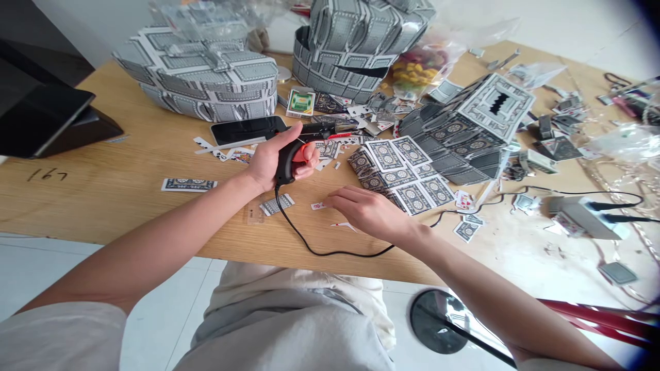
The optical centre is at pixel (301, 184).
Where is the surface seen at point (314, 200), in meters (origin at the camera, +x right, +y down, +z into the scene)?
(0.025, 0.041, 0.311)

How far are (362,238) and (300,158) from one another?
0.227 meters

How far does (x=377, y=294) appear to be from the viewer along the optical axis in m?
0.410

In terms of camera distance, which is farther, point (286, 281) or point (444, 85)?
point (444, 85)

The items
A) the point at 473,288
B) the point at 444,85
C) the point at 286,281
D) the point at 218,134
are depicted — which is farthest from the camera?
the point at 444,85

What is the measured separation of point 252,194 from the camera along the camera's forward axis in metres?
0.255

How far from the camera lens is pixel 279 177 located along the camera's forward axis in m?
0.242

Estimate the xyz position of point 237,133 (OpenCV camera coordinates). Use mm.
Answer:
(-157, -165, 394)

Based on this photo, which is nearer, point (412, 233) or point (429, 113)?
point (412, 233)

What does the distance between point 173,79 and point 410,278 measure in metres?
0.578

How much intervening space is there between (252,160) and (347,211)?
6.51 inches

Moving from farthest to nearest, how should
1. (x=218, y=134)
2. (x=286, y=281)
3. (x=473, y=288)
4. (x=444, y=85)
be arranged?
(x=444, y=85), (x=218, y=134), (x=286, y=281), (x=473, y=288)

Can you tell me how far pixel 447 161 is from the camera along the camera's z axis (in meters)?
0.350

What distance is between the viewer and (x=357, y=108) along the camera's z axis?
15.61 inches

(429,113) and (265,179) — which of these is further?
(429,113)

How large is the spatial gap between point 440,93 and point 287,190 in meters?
0.607

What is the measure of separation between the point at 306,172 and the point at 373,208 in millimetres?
119

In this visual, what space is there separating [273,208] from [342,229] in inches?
5.43

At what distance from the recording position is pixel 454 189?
1.256 ft

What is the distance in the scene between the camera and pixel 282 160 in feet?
0.771

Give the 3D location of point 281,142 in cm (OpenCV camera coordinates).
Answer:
(-2.5, -7.1, 20.4)

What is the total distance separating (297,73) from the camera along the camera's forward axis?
0.394 m

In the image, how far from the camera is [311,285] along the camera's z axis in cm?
34.5
